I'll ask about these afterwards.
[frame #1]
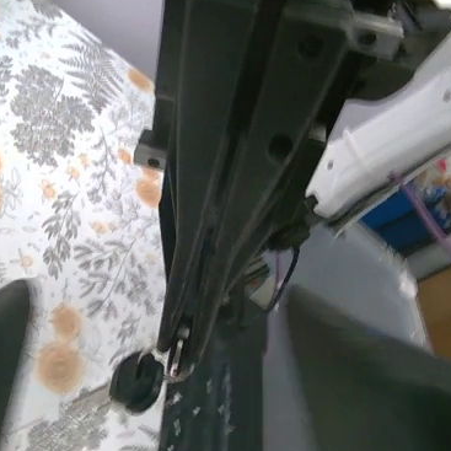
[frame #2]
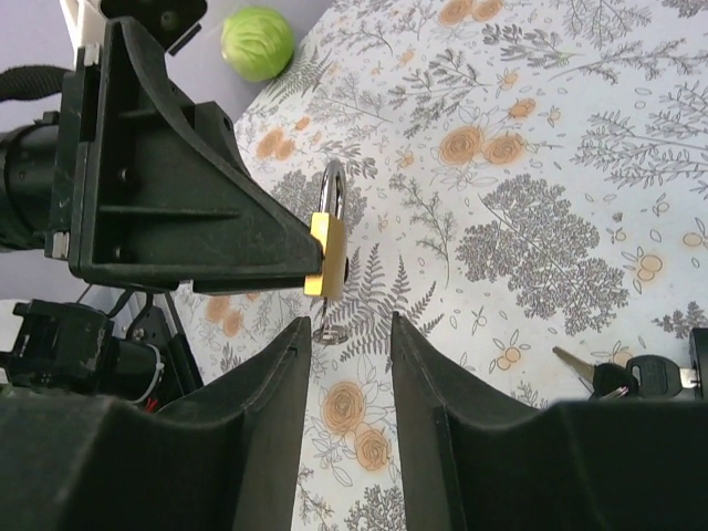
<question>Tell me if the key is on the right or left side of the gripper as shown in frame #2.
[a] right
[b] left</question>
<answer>[a] right</answer>
